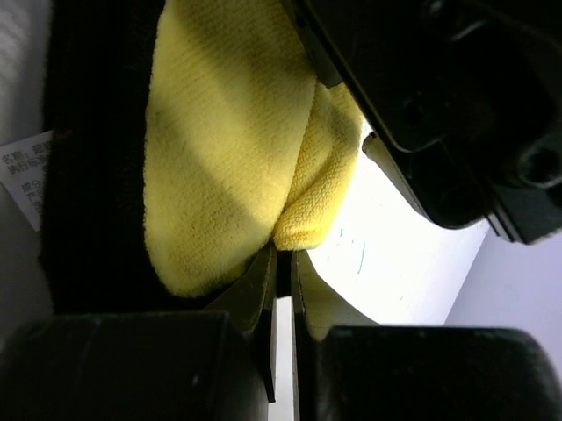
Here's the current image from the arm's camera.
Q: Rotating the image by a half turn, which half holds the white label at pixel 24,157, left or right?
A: right
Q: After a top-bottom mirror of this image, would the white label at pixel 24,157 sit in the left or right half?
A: left
